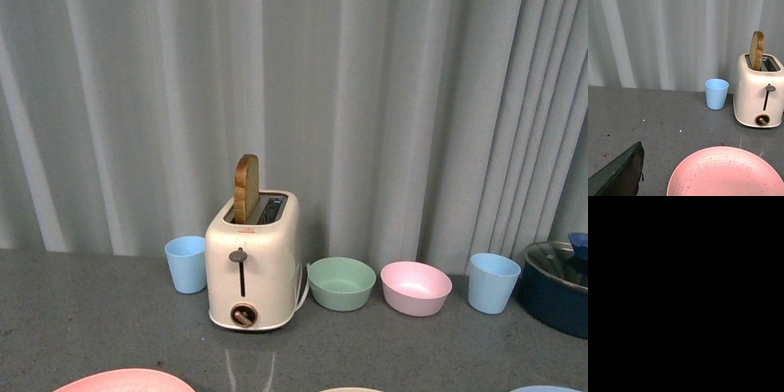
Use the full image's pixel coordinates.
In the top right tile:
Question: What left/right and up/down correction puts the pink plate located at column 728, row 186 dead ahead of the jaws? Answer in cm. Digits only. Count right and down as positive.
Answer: 3.8, 27.3

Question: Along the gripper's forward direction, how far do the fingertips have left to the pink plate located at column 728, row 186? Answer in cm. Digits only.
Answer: 19.1

